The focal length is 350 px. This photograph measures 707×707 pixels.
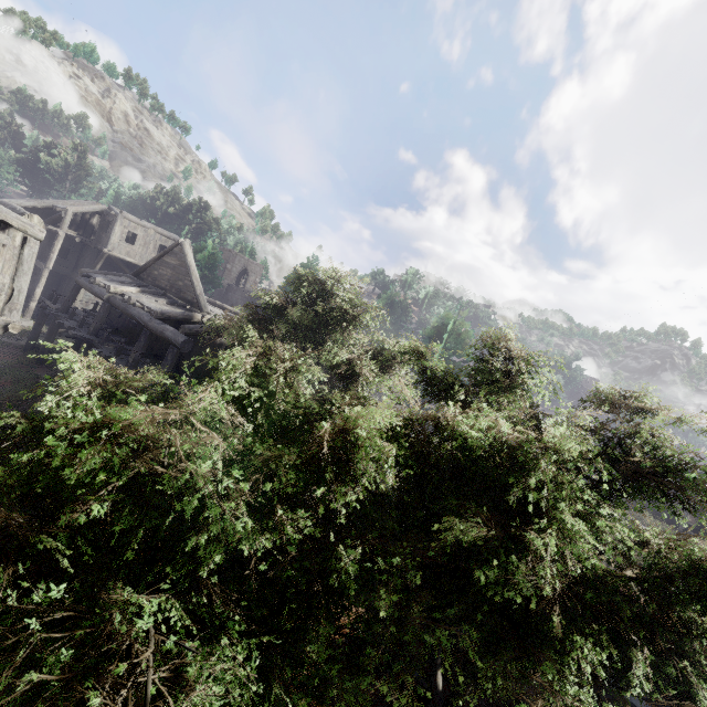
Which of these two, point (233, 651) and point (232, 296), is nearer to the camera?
point (233, 651)

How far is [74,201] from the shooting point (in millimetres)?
27172

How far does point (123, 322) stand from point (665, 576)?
23918 millimetres

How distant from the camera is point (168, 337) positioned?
46.0 feet

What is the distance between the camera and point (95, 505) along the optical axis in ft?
9.21

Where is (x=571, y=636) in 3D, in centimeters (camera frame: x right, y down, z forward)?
(305, 396, 494)

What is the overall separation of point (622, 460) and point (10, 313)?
49.6 feet

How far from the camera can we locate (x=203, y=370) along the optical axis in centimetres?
1745

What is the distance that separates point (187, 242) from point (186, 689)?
20465mm

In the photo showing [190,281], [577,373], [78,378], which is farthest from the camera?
[577,373]

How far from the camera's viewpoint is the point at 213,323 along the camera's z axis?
12117 millimetres

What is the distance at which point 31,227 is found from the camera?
31.9 feet

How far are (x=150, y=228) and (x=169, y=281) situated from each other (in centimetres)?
1143

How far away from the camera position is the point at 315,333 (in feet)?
41.5

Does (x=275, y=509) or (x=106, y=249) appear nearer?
(x=275, y=509)

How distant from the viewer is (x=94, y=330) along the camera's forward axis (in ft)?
56.6

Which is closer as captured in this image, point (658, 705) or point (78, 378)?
point (78, 378)

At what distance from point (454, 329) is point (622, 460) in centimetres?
2247

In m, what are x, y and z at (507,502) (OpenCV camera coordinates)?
(1.96, 1.89, 4.49)

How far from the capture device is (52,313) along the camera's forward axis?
18797mm

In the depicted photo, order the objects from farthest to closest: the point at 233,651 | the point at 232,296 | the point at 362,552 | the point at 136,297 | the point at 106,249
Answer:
the point at 232,296
the point at 106,249
the point at 136,297
the point at 362,552
the point at 233,651

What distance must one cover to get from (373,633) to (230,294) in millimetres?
49789

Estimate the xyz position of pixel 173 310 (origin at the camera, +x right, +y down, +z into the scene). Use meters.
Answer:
(-8.45, -2.00, 16.64)
